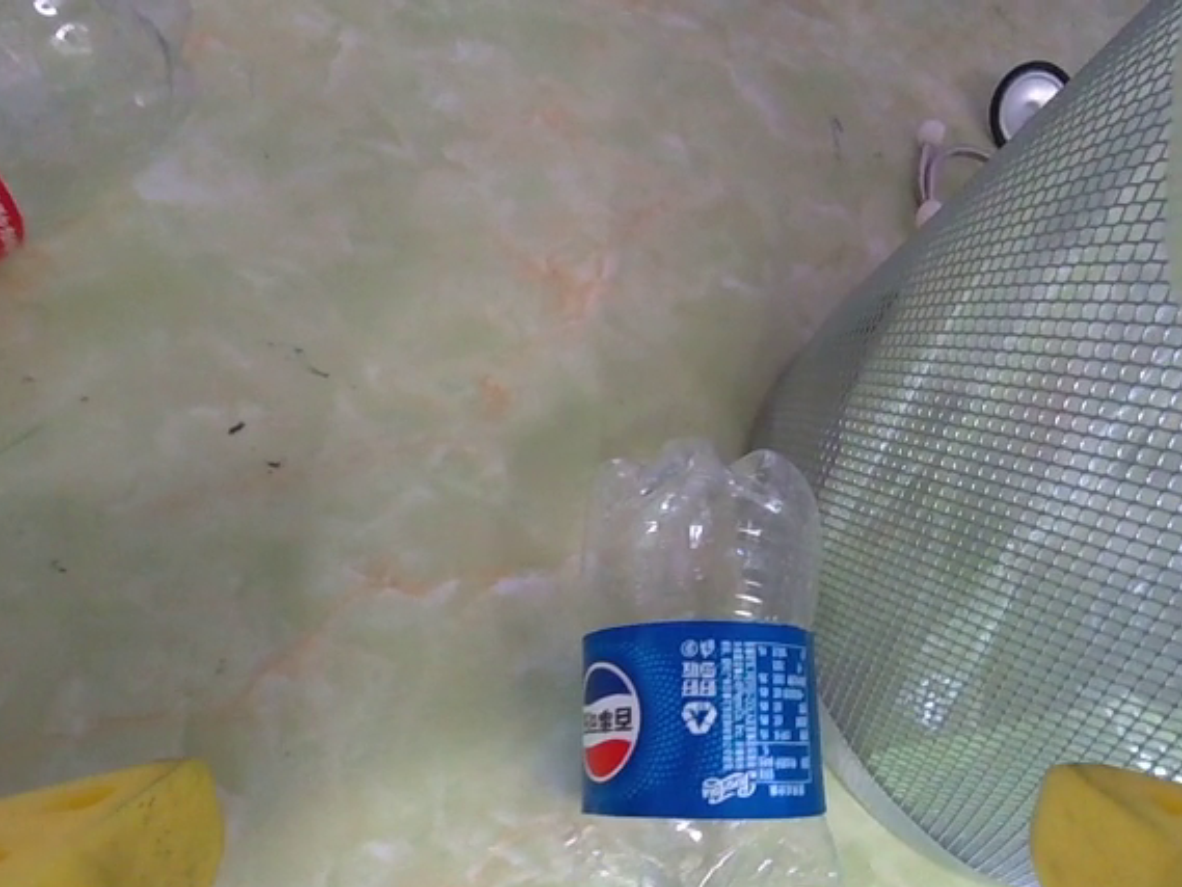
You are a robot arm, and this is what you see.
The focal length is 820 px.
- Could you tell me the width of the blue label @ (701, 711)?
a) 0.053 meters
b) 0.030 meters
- a)
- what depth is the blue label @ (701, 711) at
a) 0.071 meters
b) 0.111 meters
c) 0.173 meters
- c)
